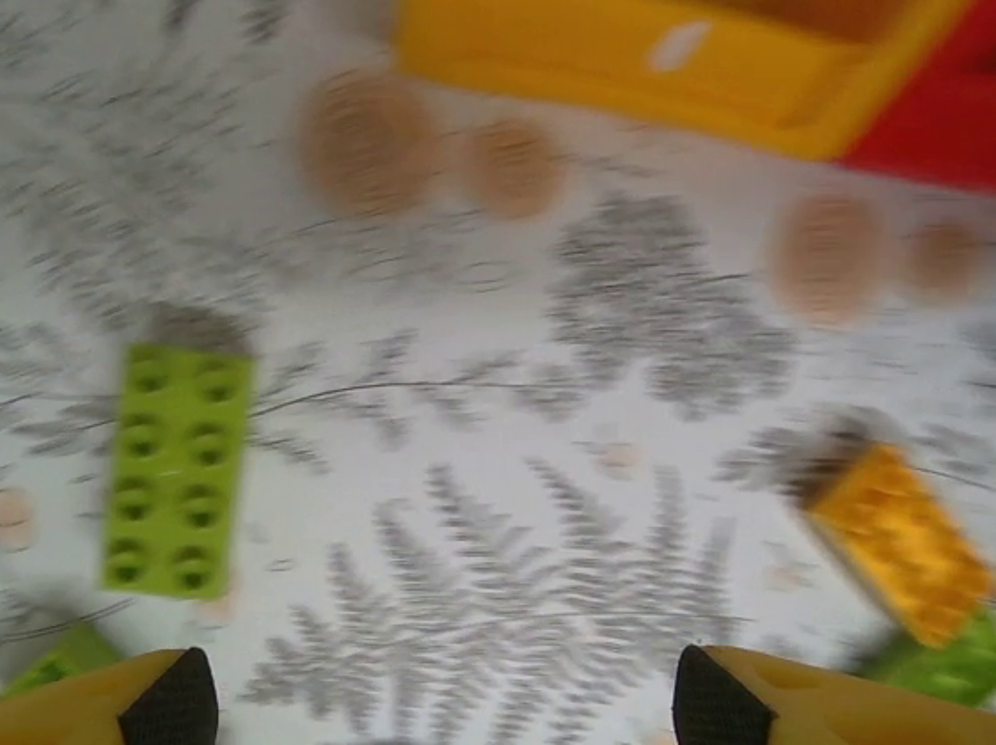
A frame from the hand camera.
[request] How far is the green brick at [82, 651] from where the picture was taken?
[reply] Estimated at 18.0 cm.
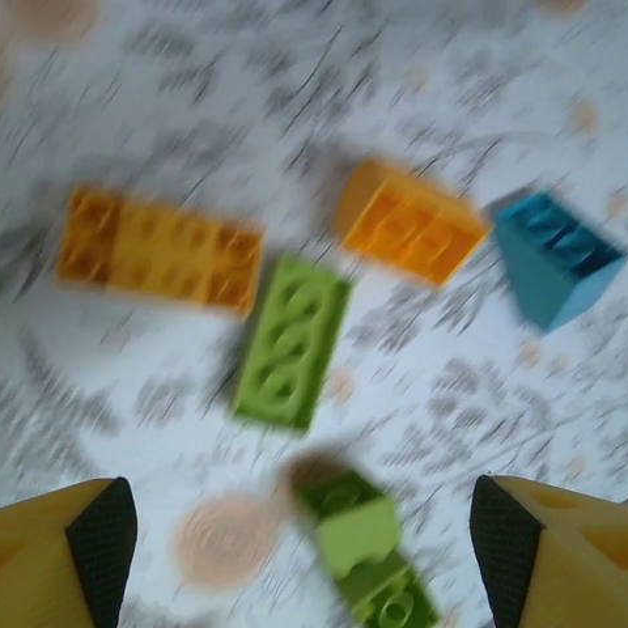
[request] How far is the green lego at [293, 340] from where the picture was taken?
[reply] Estimated at 19.4 cm.
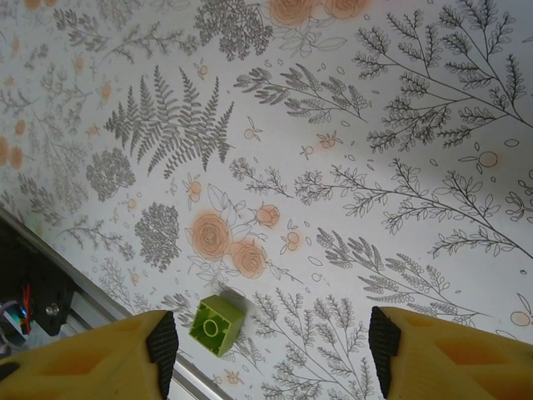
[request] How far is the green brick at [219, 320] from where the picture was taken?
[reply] Estimated at 24.8 cm.
